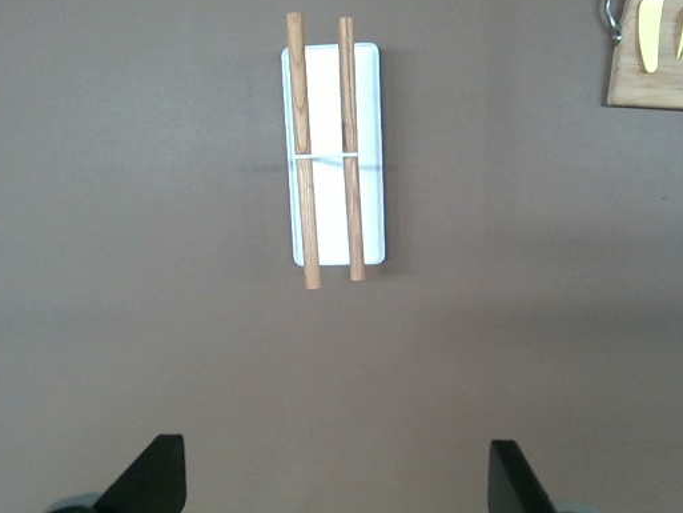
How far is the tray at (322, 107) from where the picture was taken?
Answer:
57.2 centimeters.
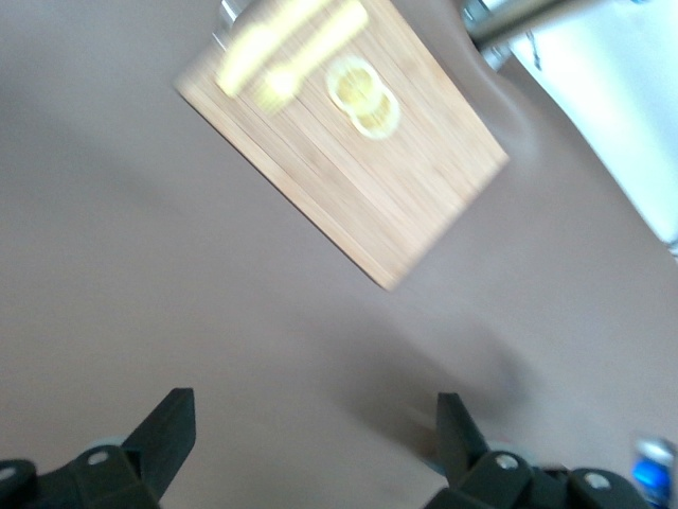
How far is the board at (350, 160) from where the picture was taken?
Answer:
48.1 centimeters.
